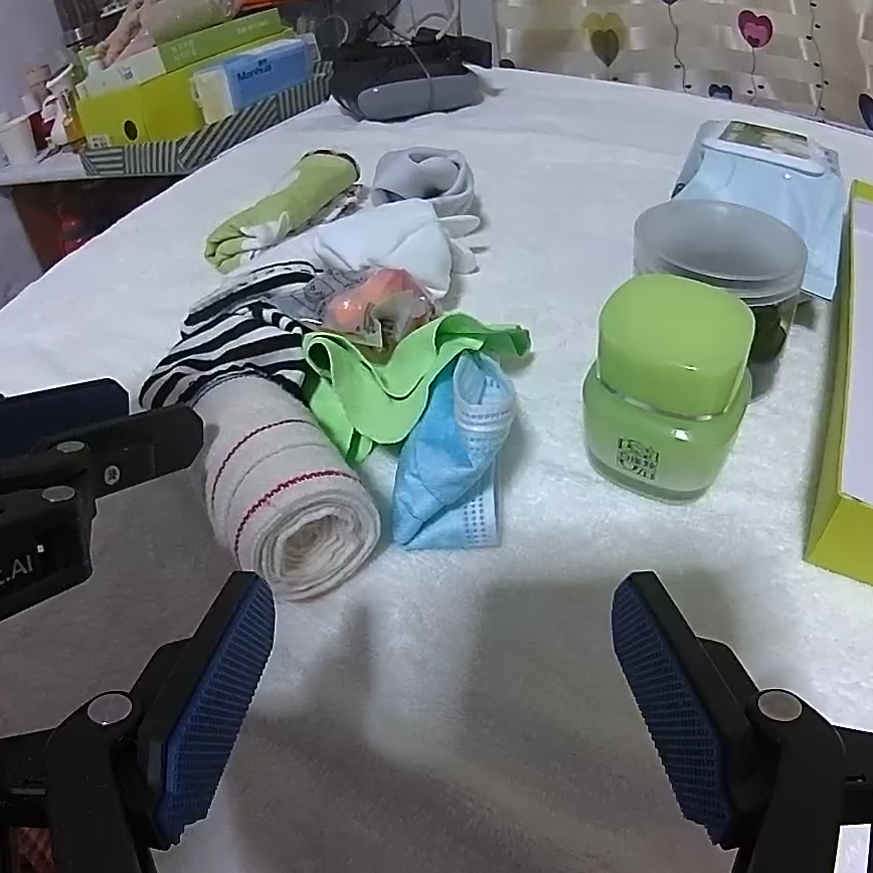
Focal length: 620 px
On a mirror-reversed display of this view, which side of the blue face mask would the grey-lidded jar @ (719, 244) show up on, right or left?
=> Left
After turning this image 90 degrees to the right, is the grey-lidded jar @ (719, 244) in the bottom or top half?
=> Bottom
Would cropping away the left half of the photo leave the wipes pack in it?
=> Yes
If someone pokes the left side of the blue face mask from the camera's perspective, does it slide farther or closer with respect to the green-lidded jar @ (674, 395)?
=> Closer
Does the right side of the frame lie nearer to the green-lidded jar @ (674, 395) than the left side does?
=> Yes
